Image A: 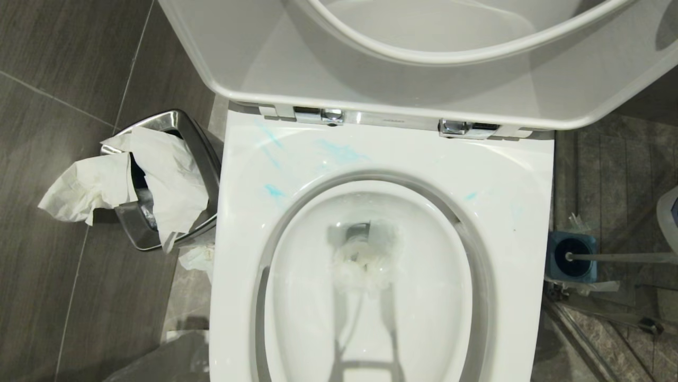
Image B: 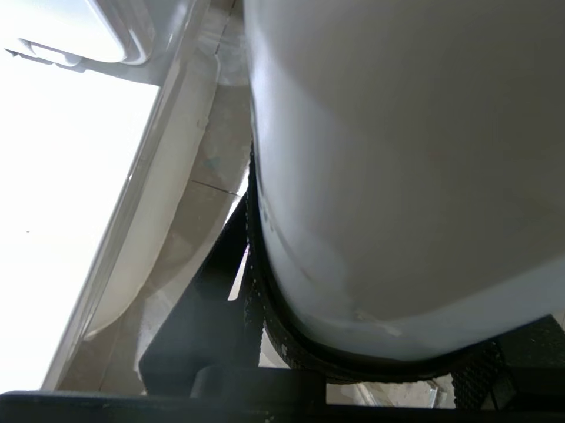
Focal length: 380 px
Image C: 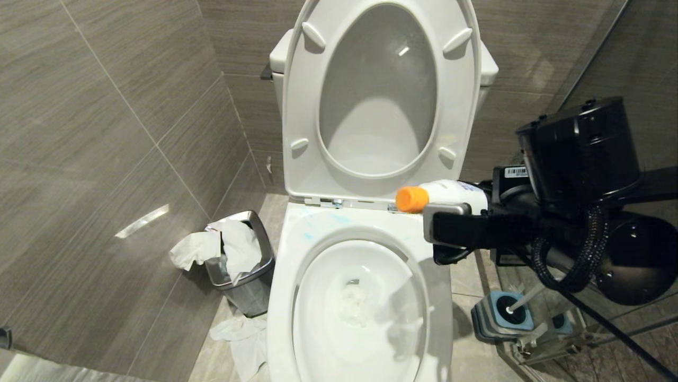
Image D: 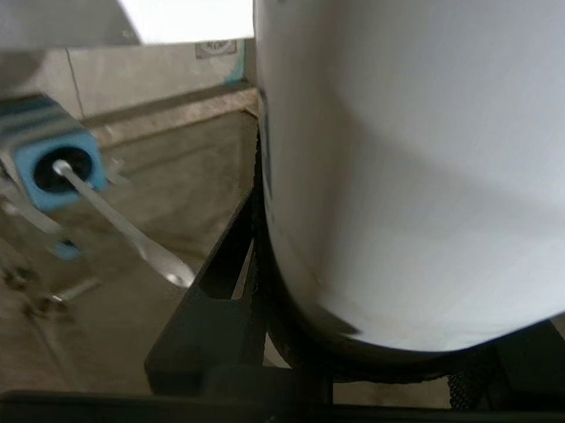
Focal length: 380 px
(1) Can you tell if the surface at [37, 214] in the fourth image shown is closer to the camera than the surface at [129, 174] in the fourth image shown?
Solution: Yes
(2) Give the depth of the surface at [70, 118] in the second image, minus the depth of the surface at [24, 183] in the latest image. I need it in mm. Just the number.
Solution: -197
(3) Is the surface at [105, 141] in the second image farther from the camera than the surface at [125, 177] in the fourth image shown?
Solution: No
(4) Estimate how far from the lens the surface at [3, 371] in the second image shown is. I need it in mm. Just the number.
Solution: 311
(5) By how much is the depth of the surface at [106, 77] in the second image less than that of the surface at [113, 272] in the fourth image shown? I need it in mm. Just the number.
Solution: 226
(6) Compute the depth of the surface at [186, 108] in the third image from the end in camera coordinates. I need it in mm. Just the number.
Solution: 677
